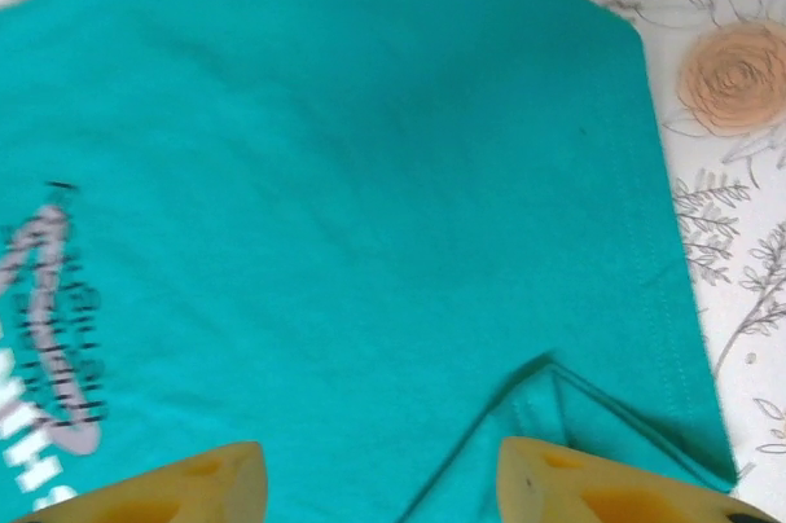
| the teal t-shirt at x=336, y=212 forward offset from the gripper tips along the approach axis | 5.9 inches. |
| the teal t-shirt horizontal offset from tool tip | 0.7 inches to the left. |
